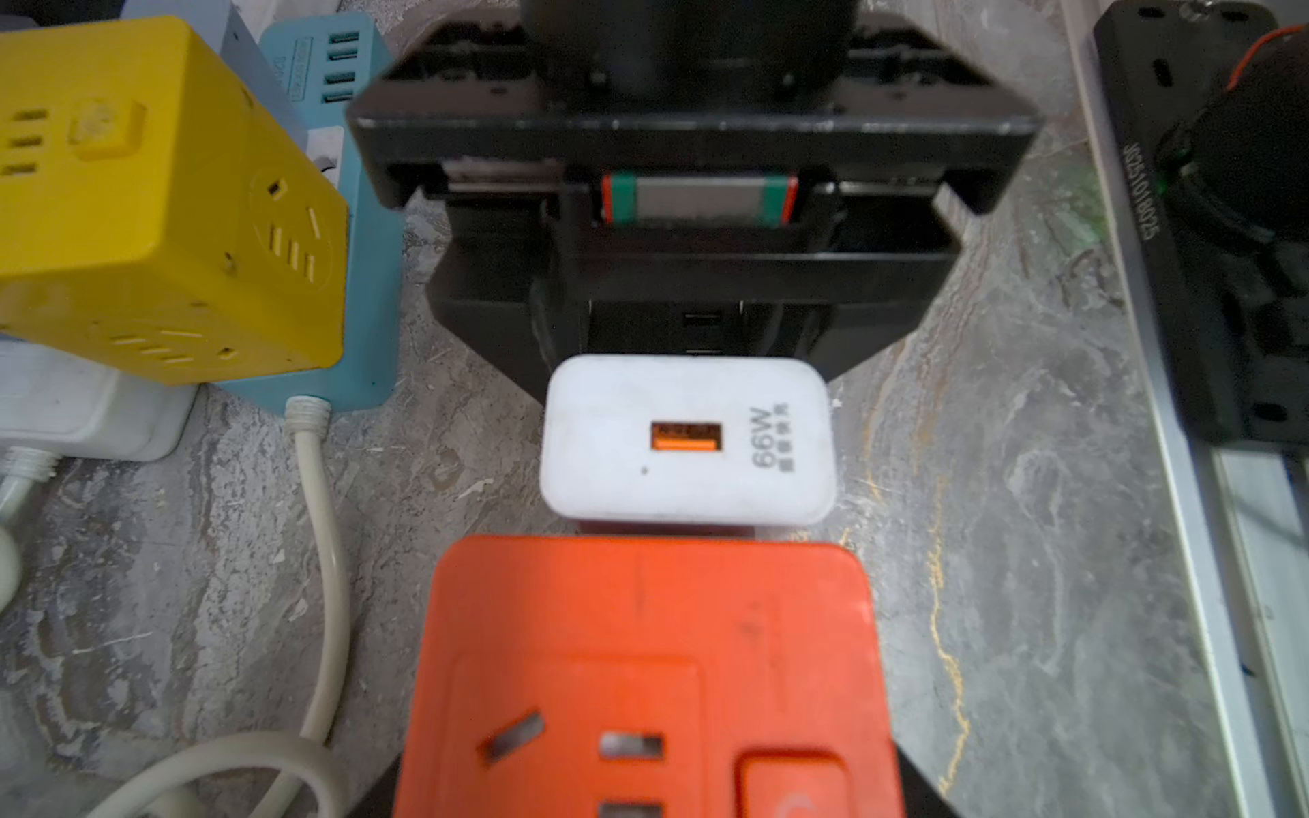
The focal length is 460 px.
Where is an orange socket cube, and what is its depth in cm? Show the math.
Location: (651, 671)
Edges: (416, 676), (883, 676)
Size in the image = 883 - 416 = 467 px
Physical size: about 5.8 cm
Depth = focal length * physical size / size in the image = 460 * 5.8 / 467 = 5.7 cm
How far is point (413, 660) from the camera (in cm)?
14.7
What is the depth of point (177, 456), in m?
0.170
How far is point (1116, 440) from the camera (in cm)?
16.2
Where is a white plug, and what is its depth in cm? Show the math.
Location: (688, 439)
Edges: (543, 436), (832, 443)
Size in the image = sqrt((832 - 543)^2 + (443 - 436)^2) = 289 px
Physical size: about 4.7 cm
Depth = focal length * physical size / size in the image = 460 * 4.7 / 289 = 7.5 cm
